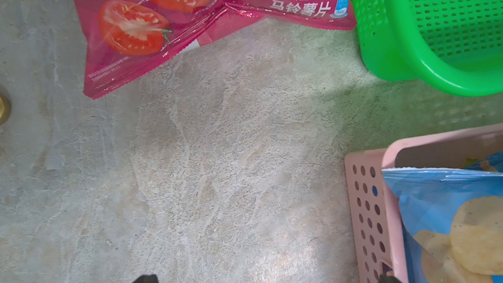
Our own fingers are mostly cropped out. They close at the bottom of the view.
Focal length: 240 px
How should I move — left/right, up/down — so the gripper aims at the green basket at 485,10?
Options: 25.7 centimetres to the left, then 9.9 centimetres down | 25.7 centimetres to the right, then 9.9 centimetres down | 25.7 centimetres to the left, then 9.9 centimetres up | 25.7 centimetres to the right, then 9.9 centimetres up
25.7 centimetres to the right, then 9.9 centimetres up

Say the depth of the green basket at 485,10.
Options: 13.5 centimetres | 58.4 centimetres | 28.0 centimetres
28.0 centimetres

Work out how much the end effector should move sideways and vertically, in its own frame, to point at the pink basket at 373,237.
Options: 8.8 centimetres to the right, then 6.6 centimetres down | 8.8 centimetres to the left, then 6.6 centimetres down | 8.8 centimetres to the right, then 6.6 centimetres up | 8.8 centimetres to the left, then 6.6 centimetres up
8.8 centimetres to the right, then 6.6 centimetres down

